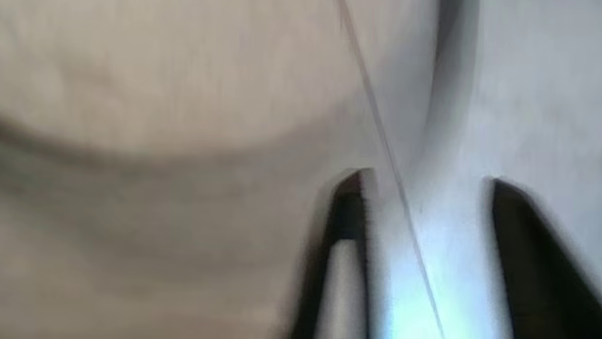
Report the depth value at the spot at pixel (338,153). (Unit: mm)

313

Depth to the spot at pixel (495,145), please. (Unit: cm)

31.2

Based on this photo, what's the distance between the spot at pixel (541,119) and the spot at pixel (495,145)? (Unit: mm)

28

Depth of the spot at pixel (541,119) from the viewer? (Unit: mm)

300

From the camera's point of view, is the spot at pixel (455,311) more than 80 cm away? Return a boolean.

False

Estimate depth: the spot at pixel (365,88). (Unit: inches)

11.2

